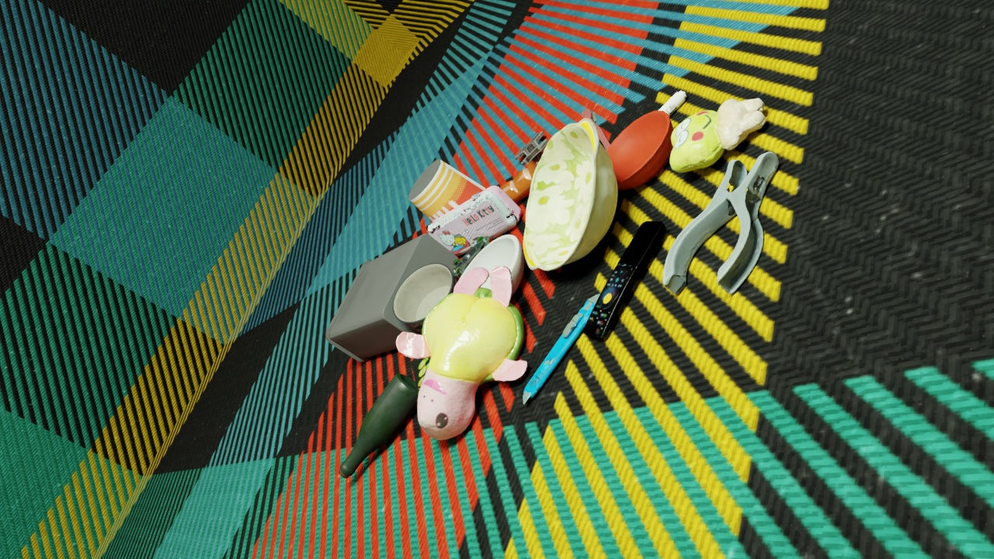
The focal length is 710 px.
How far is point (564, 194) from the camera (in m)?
0.891
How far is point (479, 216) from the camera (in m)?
1.195
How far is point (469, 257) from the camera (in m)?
1.156
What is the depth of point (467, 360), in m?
0.880
